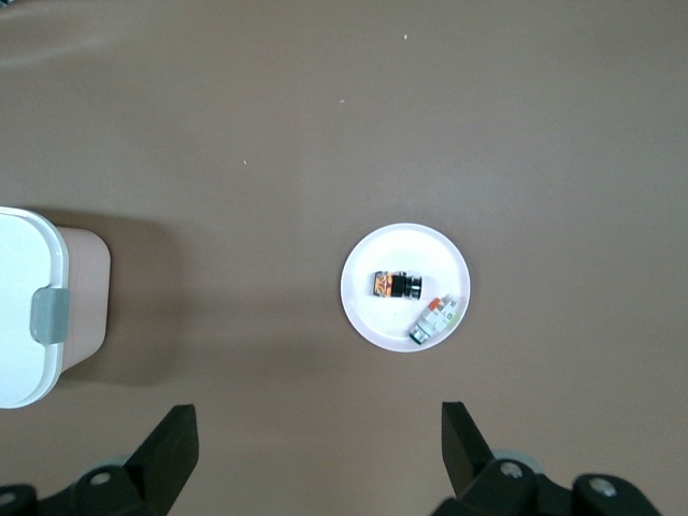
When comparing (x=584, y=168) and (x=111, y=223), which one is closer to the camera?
(x=584, y=168)

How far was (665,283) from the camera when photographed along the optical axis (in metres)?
0.591

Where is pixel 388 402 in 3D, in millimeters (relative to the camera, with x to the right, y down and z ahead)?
(63, 214, 621)

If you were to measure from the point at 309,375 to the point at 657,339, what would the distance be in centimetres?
51.0

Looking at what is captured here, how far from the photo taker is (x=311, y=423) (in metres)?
0.628

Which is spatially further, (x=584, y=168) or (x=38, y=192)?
(x=38, y=192)

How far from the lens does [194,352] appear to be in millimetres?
631

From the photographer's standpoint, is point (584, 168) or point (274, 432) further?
point (274, 432)

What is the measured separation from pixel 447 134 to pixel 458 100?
0.167 feet

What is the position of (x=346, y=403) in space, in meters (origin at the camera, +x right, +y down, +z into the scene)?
(0.000, 0.216, 0.624)

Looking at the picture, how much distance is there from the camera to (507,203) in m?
0.597

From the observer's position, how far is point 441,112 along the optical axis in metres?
0.596

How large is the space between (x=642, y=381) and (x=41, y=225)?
2.698 ft

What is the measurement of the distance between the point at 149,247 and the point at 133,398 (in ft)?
0.772

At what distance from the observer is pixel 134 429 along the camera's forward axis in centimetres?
64.2

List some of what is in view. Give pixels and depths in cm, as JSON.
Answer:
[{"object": "orange switch", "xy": [393, 285], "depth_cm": 58.7}, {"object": "white lidded box", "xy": [27, 312], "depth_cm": 47.7}, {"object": "small white plate", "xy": [373, 319], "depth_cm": 61.5}]

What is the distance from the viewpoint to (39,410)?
647 mm

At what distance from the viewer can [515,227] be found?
0.598m
